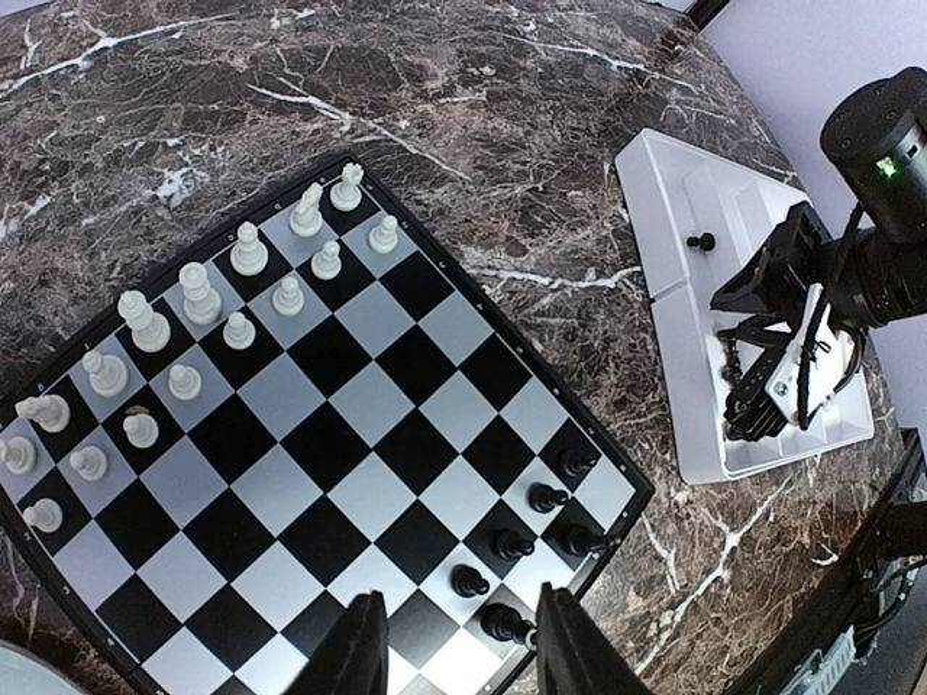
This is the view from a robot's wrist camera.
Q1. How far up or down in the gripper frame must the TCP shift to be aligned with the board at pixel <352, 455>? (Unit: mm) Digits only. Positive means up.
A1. -53

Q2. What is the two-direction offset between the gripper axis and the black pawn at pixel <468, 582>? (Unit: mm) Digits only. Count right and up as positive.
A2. 5, -104

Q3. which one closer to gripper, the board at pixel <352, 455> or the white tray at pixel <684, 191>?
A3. board

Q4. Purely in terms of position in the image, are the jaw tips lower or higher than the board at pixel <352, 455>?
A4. lower

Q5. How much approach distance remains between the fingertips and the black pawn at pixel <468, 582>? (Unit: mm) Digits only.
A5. 93

